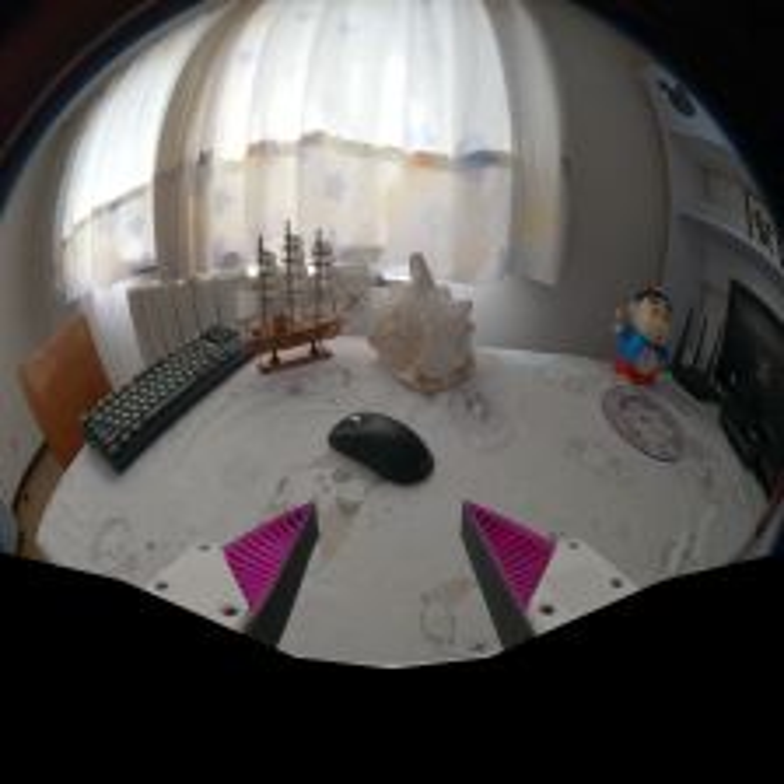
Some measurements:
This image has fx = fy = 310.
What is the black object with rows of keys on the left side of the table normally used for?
It is normally used for typing text and commands into a computer.
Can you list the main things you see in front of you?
I see a keyboard, a model ship, a large seashell, a computer mouse, a cartoon figurine, a round patterned mat and a monitor on or around a table, with curtains behind.
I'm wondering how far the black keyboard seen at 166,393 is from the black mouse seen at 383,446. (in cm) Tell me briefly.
Around 31.7 cm.
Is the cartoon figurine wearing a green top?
No, it's blue.
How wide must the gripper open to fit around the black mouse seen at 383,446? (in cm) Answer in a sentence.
I'd say 6.1 cm.
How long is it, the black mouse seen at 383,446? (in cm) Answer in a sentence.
It comes to about 11.6 cm.
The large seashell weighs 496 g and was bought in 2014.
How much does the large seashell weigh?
The large seashell weighs 496 g.
